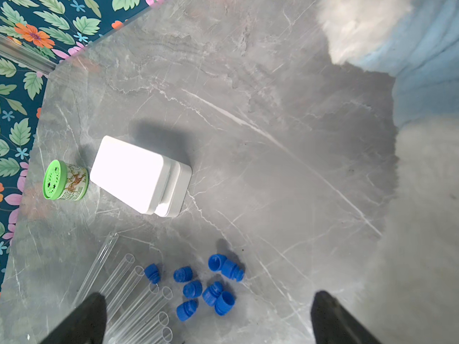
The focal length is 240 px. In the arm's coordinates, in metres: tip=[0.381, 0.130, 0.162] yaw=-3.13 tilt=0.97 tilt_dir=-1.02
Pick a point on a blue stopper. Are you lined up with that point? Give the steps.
Blue stopper: at (187, 308)
Going straight down, the gripper lands at: (306, 278)
Error right in the image ≈ -0.124 m
Error up in the image ≈ -0.036 m
Image right, in the arm's axes = (cos(yaw), sin(yaw)) = (cos(-3.13), sin(-3.13)) = (-1.000, -0.012)
Image up, in the arm's axes = (-sin(yaw), cos(yaw)) = (0.012, -1.000)
Move = error right * image right + error up * image up = -0.124 * (-1.000, -0.012) + (-0.036) * (0.012, -1.000) = (0.124, 0.037) m
New position = tip + move = (0.381, 0.130) + (0.124, 0.037) = (0.505, 0.167) m
Distance to move = sqrt(0.124^2 + 0.037^2) = 0.129 m
Lined up (within 0.02 m)? 0.129 >= 0.02, so no
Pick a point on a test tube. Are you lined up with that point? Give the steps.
Test tube: at (110, 240)
Going straight down, the gripper lands at: (306, 278)
Error right in the image ≈ -0.289 m
Error up in the image ≈ 0.035 m
Image right, in the arm's axes = (cos(yaw), sin(yaw)) = (cos(-3.13), sin(-3.13)) = (-1.000, -0.012)
Image up, in the arm's axes = (-sin(yaw), cos(yaw)) = (0.012, -1.000)
Move = error right * image right + error up * image up = -0.289 * (-1.000, -0.012) + 0.035 * (0.012, -1.000) = (0.289, -0.032) m
New position = tip + move = (0.381, 0.130) + (0.289, -0.032) = (0.670, 0.098) m
Distance to move = sqrt(0.289^2 + (-0.032)^2) = 0.291 m
Lined up (within 0.02 m)? 0.291 >= 0.02, so no
